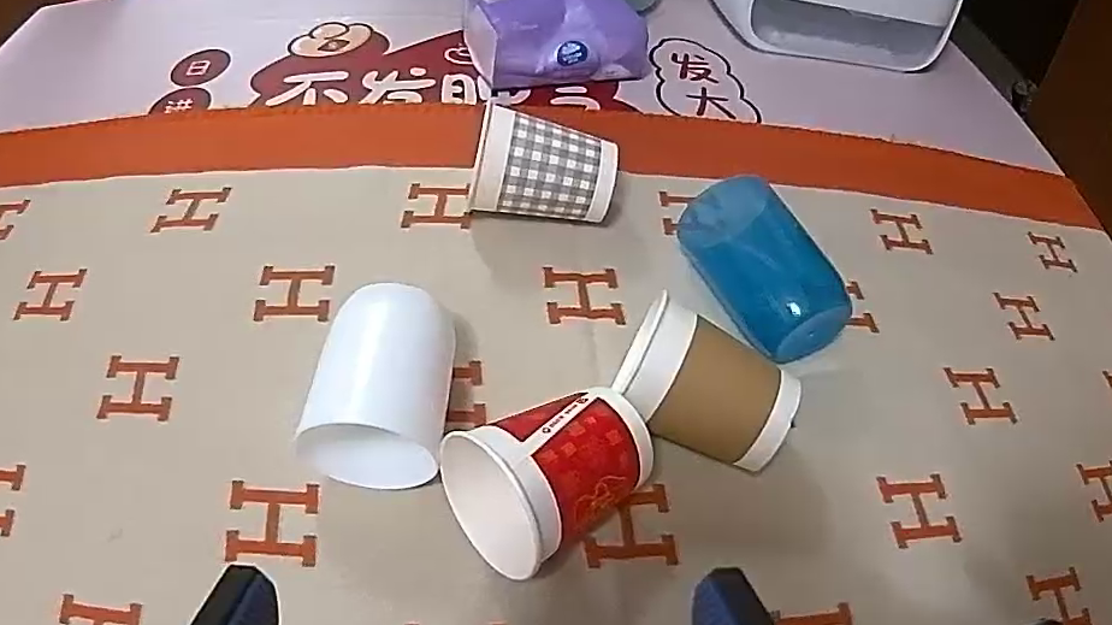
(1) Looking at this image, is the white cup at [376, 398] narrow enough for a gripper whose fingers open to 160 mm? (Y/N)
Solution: Y
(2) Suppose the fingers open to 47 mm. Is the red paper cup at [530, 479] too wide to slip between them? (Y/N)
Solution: Y
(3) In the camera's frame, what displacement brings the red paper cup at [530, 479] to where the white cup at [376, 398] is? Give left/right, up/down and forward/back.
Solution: 68 mm left, then 33 mm up, then 33 mm forward
